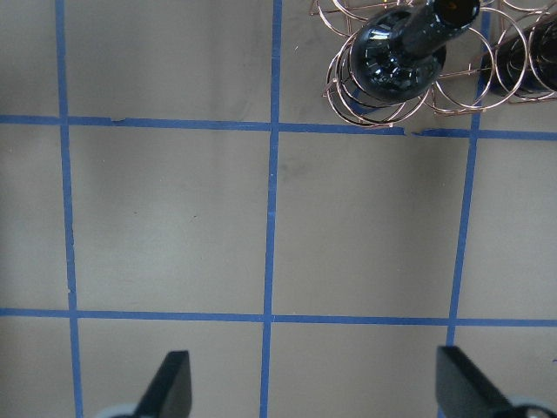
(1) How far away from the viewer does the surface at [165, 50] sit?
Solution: Roughly 45.5 centimeters.
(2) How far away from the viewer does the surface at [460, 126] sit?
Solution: Roughly 47.7 centimeters.
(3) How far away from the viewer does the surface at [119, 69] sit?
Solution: Roughly 45.8 centimeters.
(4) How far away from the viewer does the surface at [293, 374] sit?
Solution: Roughly 52.9 centimeters.
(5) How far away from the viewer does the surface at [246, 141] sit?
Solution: Roughly 47.5 centimeters.
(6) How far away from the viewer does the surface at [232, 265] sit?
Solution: Roughly 50.1 centimeters.
